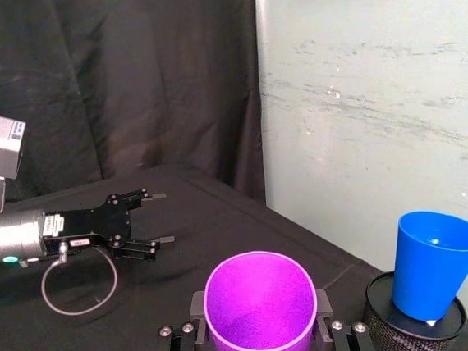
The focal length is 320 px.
How much does the blue cup at [429, 260] measure along its longest side?
Answer: 9.4 centimetres.
How far back from the lens is the blue cup at [429, 260]?
Answer: 24.9 centimetres.
